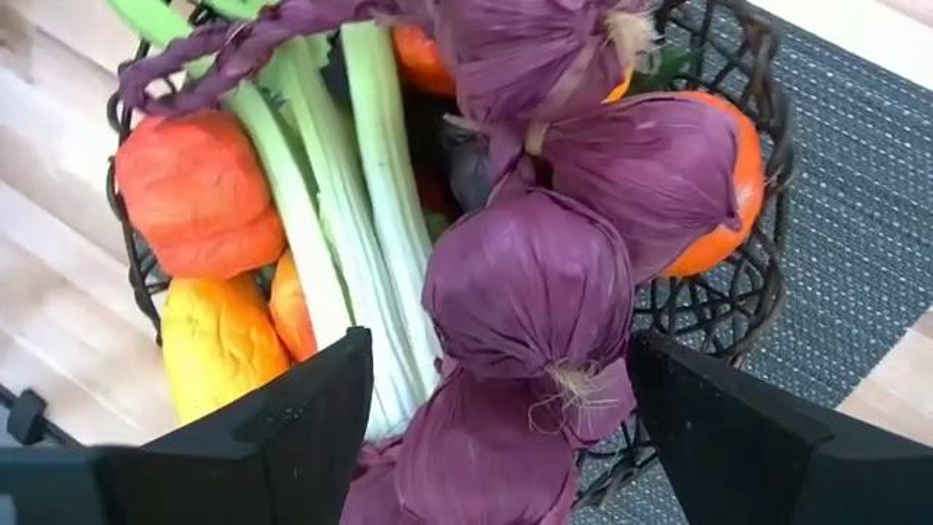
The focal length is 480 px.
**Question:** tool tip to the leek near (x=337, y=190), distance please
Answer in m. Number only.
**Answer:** 0.115

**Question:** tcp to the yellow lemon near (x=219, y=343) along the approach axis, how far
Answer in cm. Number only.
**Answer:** 9.7

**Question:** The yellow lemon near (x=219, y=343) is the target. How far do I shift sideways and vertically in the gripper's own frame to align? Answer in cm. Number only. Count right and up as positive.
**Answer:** -12.5, -5.5

